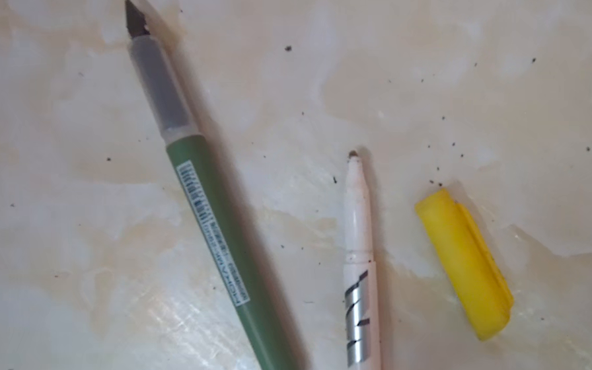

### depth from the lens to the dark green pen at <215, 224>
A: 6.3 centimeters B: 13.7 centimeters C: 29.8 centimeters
B

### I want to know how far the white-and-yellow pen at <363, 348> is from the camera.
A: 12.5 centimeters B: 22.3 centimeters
A

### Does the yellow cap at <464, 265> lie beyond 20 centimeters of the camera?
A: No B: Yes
A

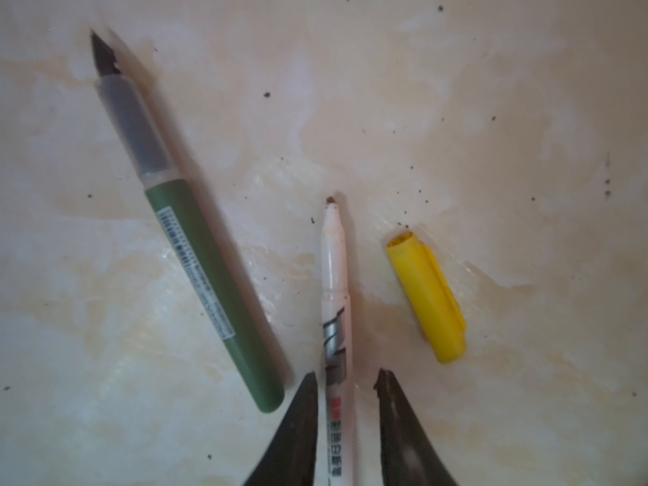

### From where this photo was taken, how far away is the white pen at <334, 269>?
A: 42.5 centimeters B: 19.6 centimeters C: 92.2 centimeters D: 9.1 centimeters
D

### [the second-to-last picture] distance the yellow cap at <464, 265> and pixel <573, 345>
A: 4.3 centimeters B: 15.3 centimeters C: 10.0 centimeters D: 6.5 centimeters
A

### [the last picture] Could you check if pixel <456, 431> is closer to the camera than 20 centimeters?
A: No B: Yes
B

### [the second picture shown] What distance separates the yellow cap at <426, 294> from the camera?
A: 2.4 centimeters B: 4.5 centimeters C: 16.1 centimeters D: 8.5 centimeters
D

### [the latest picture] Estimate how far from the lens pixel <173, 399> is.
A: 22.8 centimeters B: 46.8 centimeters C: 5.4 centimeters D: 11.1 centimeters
D

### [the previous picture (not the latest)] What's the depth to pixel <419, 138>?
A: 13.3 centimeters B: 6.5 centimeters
A

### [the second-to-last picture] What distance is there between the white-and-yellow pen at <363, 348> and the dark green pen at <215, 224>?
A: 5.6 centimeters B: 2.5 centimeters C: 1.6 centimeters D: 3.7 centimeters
A

